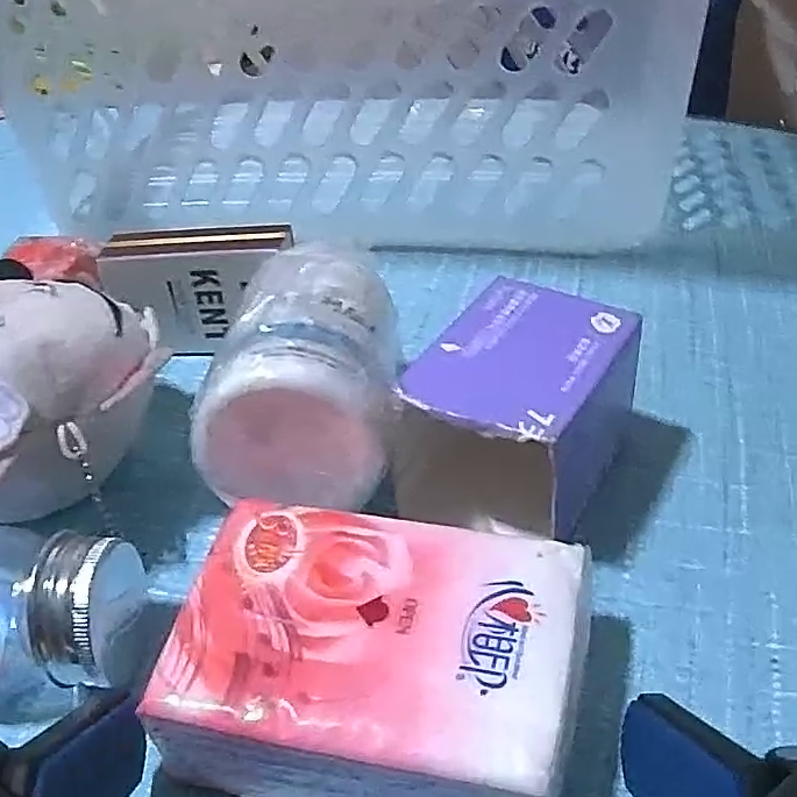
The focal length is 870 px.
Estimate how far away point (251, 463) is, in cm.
17.5
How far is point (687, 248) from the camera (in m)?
0.28
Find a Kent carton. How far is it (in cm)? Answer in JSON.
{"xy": [199, 279], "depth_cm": 23.5}
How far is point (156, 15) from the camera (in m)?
0.23
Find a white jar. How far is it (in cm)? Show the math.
Pixel: (304, 384)
Endpoints: (205, 373), (394, 383)
Span in the image = √((394 - 205)² + (383 - 373)²) = 189 px
True span ≈ 3.9 cm
Distance = focal length · true span / span in the image = 870 · 3.9 / 189 = 18.0 cm
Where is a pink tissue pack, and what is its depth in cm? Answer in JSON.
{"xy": [374, 652], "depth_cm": 14.5}
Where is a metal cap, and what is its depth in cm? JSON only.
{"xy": [93, 612], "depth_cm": 15.7}
